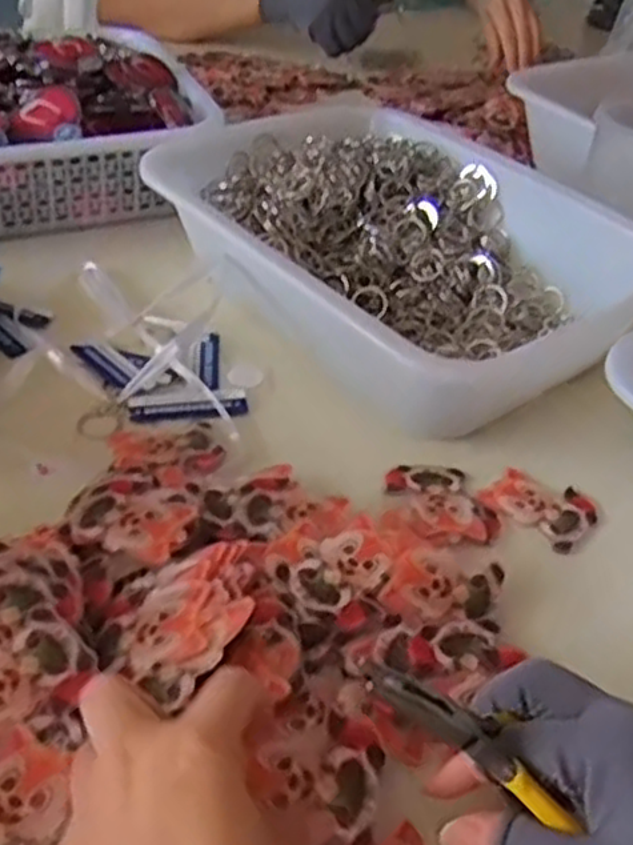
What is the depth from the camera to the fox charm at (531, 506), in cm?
49.9
